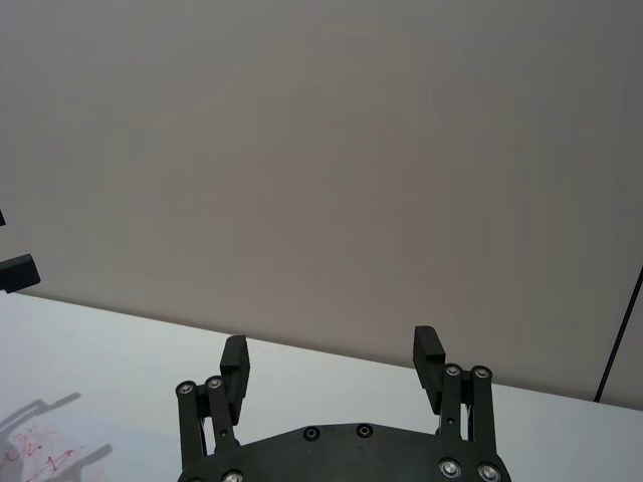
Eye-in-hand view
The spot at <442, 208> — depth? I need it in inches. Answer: 14.0 in
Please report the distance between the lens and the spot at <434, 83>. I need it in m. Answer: 0.313 m
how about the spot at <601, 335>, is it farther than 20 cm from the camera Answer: Yes
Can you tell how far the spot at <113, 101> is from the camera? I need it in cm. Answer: 39.8 cm
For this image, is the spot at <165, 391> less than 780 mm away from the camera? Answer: Yes
